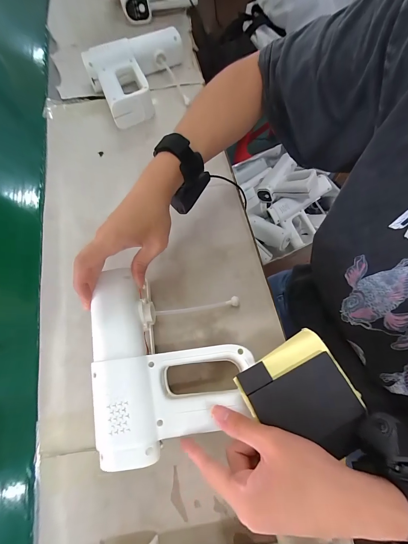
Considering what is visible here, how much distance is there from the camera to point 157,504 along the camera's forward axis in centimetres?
28.5

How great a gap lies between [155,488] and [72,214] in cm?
42.9

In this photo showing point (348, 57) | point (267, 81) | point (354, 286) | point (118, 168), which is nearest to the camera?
point (348, 57)

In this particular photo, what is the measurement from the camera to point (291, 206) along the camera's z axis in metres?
0.80

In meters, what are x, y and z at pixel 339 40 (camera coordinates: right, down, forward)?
(0.130, -0.221, 0.237)

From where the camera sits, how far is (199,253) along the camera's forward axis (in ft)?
1.31

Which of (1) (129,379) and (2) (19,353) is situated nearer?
(1) (129,379)

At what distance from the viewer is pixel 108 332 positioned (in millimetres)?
279

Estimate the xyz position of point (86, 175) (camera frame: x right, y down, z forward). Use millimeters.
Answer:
(-226, -187, 478)

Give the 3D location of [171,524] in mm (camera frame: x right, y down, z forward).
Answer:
(-36, 283, 277)

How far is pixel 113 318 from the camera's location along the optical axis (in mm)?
286

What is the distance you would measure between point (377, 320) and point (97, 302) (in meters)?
0.38

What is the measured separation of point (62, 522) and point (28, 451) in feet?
0.35

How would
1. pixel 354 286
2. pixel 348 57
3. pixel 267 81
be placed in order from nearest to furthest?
pixel 348 57 < pixel 267 81 < pixel 354 286

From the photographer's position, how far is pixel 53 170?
46.7 cm

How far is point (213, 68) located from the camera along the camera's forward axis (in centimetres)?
74.9

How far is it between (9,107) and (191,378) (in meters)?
1.42

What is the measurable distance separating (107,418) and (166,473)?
11.5cm

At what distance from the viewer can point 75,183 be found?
18.50 inches

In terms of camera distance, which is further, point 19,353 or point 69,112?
point 69,112

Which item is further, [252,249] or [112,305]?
[252,249]

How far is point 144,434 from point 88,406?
0.397 ft

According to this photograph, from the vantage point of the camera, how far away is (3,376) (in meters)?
0.37
